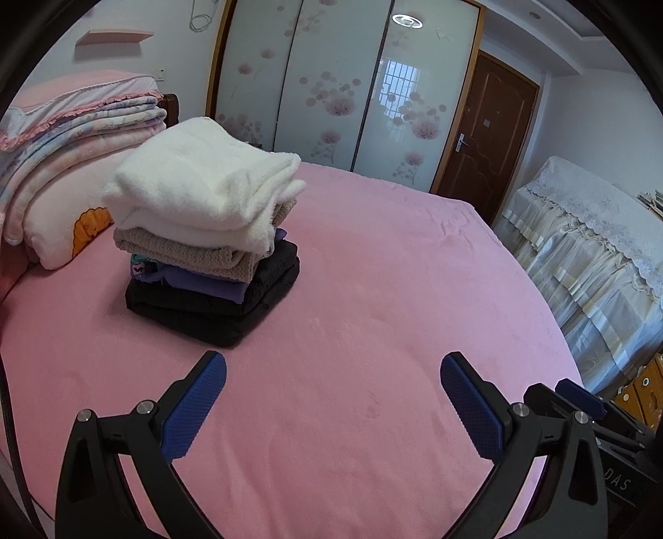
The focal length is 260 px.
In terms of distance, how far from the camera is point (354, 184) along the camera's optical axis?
3.912 feet

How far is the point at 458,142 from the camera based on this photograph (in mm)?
2191

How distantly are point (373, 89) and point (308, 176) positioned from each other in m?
1.144

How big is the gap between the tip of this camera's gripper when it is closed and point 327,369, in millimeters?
281

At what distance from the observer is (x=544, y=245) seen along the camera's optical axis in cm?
110.9

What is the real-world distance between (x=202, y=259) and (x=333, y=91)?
196.3 centimetres

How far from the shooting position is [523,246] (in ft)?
4.234

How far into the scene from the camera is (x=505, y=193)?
2.385 metres

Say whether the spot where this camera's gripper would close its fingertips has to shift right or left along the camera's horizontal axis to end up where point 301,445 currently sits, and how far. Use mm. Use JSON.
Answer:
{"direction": "left", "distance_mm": 39}

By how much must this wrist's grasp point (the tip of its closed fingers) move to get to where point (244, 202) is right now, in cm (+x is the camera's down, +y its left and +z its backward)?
(-12.4, 9.8, -13.9)

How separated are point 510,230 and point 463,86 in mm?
1218

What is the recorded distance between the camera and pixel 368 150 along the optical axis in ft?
6.174

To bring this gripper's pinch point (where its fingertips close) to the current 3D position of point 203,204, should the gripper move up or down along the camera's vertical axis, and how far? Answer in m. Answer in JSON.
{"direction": "up", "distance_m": 0.124}

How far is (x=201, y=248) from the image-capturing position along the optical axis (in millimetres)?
317

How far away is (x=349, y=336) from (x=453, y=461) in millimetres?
286

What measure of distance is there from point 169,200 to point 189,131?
0.708 ft

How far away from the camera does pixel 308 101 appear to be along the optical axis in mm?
1681

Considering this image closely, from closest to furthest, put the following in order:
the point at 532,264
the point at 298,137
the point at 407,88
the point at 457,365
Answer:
the point at 457,365
the point at 532,264
the point at 407,88
the point at 298,137

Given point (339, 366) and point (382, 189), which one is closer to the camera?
point (339, 366)

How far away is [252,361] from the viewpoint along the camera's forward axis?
37.8 centimetres

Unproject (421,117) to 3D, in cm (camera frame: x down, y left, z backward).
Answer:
(-130.5, -72.7, -163.5)

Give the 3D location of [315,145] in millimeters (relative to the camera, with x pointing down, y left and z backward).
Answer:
(-1133, 124, -1912)

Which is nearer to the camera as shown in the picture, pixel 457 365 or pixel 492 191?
pixel 457 365

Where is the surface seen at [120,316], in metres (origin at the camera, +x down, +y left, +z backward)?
(0.066, 0.399, -0.360)

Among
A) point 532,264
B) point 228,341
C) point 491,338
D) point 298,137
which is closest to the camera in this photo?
point 228,341

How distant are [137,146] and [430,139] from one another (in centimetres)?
199.6

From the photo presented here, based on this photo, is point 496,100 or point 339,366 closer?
point 339,366
